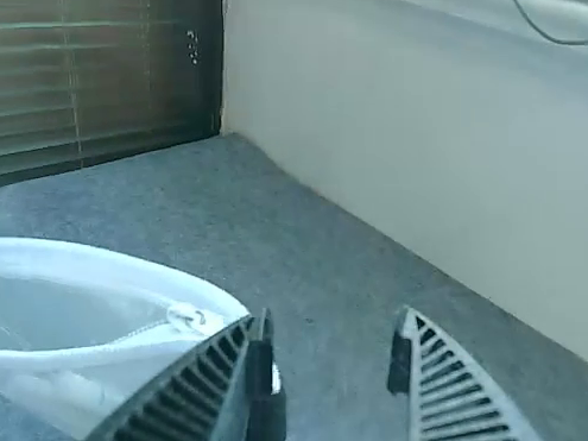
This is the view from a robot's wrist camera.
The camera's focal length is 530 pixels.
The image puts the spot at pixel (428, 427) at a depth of 3.4 inches.
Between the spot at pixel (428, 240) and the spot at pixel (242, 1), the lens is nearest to the spot at pixel (428, 240).
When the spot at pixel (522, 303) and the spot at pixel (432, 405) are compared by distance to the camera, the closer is the spot at pixel (432, 405).
